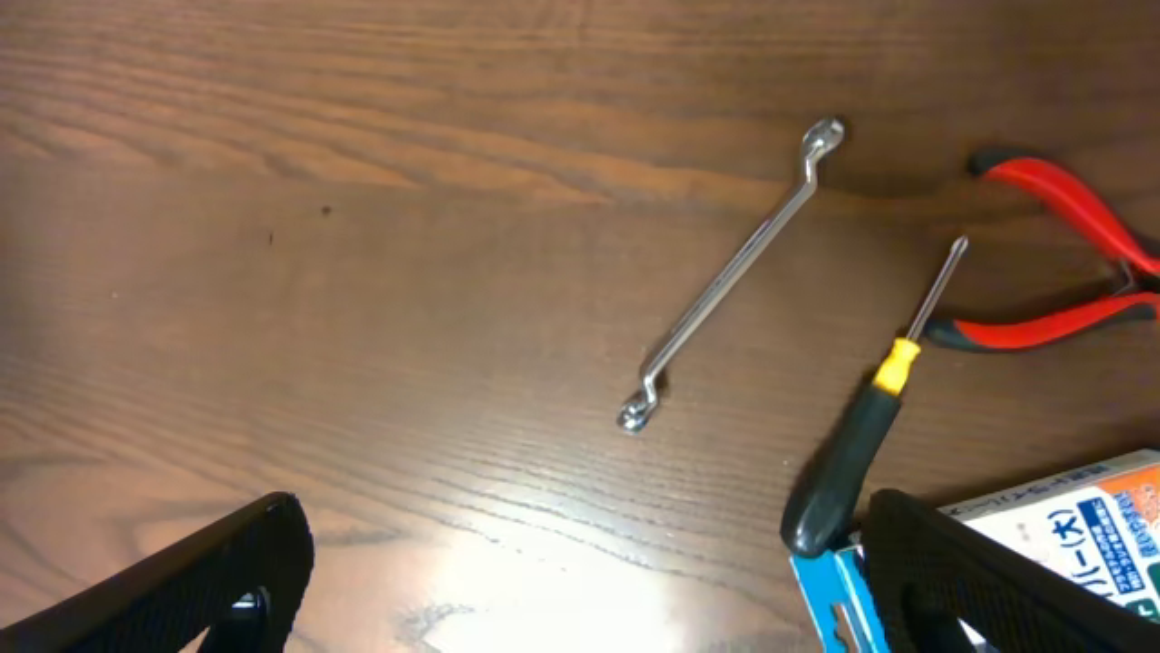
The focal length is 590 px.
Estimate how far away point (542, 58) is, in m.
0.30
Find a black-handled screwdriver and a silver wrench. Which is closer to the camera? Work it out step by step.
Black-handled screwdriver: pixel (869, 445), depth ≈ 24.0 cm
Silver wrench: pixel (734, 272), depth ≈ 26.9 cm
Depths: 24.0 < 26.9
Closer: black-handled screwdriver
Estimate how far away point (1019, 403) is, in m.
0.24
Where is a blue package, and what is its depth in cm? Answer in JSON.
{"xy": [1073, 543], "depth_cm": 21.1}
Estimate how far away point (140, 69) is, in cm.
36.4
